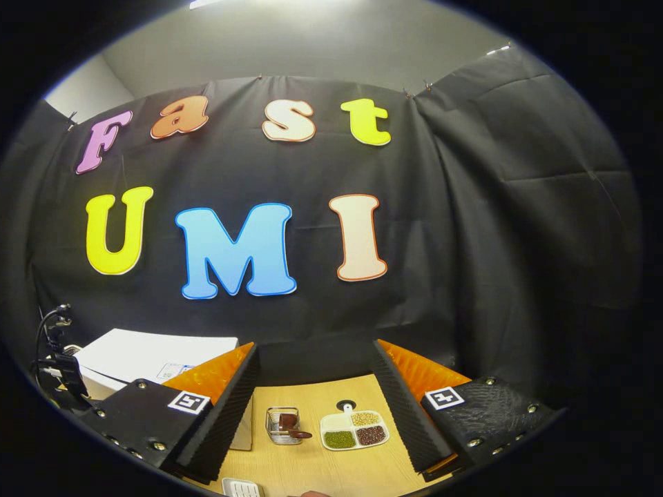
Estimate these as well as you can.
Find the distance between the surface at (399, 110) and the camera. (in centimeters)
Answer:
72.2
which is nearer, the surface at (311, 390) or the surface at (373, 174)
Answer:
surface at (311, 390)
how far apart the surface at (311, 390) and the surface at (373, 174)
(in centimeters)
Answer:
80.6
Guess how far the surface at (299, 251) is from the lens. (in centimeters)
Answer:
63.1
